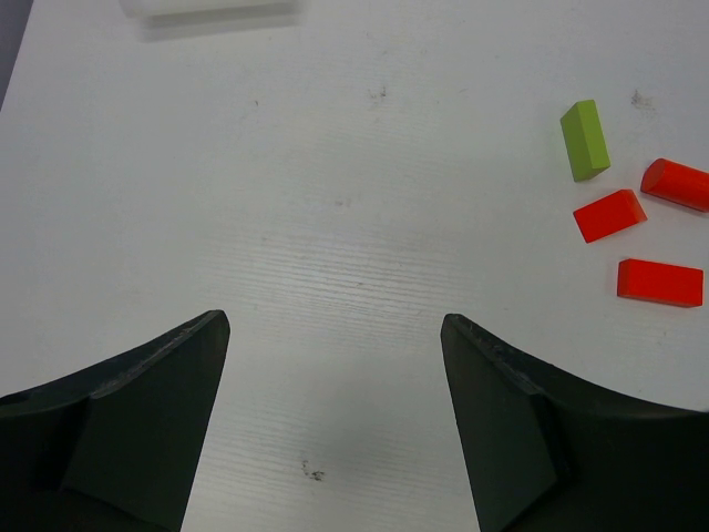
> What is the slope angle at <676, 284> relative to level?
0°.
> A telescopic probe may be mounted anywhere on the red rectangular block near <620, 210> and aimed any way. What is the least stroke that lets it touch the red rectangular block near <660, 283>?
20 mm.
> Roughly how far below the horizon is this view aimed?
80°.
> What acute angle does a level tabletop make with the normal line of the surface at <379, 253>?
90°.
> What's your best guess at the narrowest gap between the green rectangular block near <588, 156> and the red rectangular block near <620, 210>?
16 mm.
